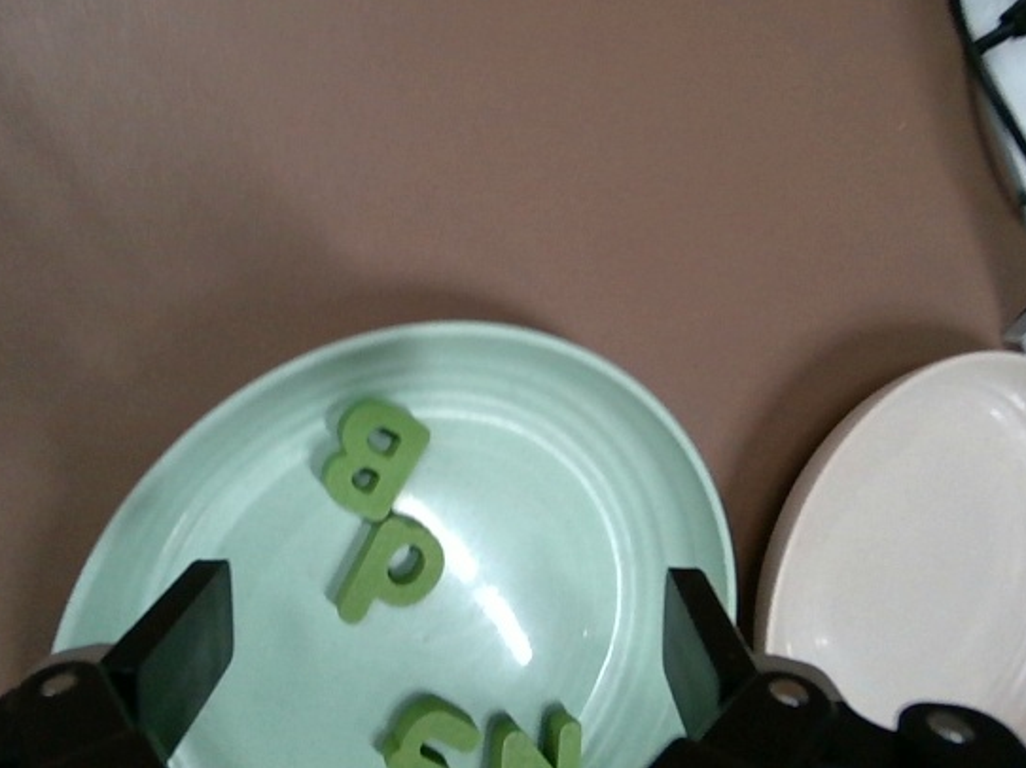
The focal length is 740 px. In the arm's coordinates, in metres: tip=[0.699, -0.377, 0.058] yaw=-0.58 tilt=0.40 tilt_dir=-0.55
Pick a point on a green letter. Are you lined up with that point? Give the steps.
Green letter: at (373, 579)
Going straight down, the gripper lands at: (392, 529)
Offset right in the image: about -0.006 m
Offset up in the image: about -0.014 m
Image right, in the arm's axes = (cos(yaw), sin(yaw)) = (cos(-0.58), sin(-0.58)) = (0.836, -0.548)
Image up, in the arm's axes = (-sin(yaw), cos(yaw)) = (0.548, 0.836)
Move = offset right * image right + offset up * image up = -0.006 * (0.836, -0.548) + (-0.014) * (0.548, 0.836) = (-0.013, -0.008) m
Target = tip + move = (0.699, -0.377) + (-0.013, -0.008) = (0.686, -0.385) m
Distance to move = sqrt((-0.013)^2 + (-0.008)^2) = 0.015 m
Lined up (within 0.02 m)? 0.015 < 0.02, so yes
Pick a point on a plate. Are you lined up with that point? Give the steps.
Plate: at (559, 490)
Going straight down, the gripper lands at: (392, 529)
Offset right in the image: about 0.056 m
Offset up in the image: about 0.002 m
Image right, in the arm's axes = (cos(yaw), sin(yaw)) = (cos(-0.58), sin(-0.58)) = (0.836, -0.548)
Image up, in the arm's axes = (-sin(yaw), cos(yaw)) = (0.548, 0.836)
Move = offset right * image right + offset up * image up = 0.056 * (0.836, -0.548) + 0.002 * (0.548, 0.836) = (0.048, -0.029) m
Target = tip + move = (0.699, -0.377) + (0.048, -0.029) = (0.747, -0.406) m
Distance to move = sqrt(0.048^2 + (-0.029)^2) = 0.056 m
Lined up (within 0.02 m)? 0.056 >= 0.02, so no
